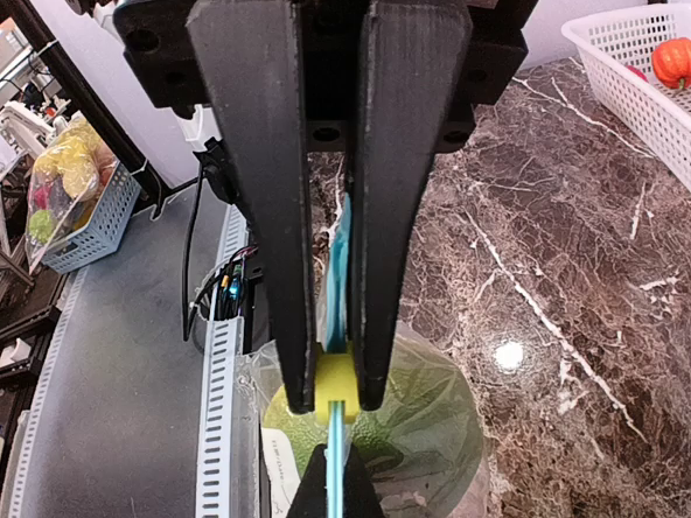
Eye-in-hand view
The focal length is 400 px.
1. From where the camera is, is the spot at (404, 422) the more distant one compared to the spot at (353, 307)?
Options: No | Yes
Yes
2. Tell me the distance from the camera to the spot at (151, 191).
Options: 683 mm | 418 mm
683 mm
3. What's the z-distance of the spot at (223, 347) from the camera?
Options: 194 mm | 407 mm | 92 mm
407 mm
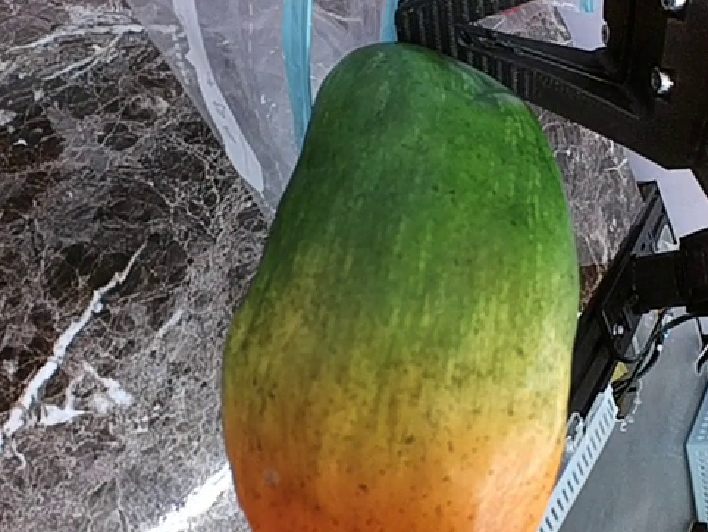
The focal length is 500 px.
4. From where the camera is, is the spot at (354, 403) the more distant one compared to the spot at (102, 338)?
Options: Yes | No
No
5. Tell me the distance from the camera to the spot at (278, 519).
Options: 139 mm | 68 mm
68 mm
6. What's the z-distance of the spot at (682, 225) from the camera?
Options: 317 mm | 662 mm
662 mm
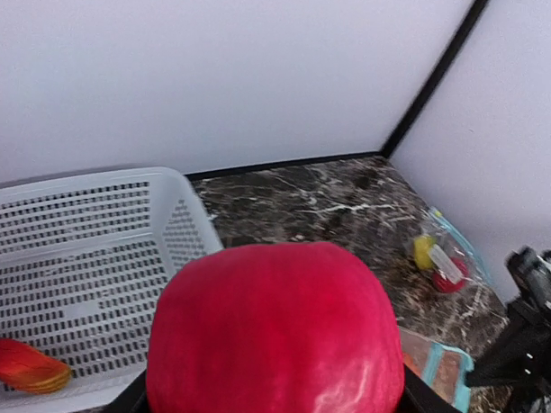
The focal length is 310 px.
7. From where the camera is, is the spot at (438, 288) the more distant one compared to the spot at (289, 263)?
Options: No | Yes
Yes
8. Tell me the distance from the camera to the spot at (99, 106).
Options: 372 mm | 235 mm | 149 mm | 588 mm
372 mm
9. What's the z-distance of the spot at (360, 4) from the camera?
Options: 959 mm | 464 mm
464 mm
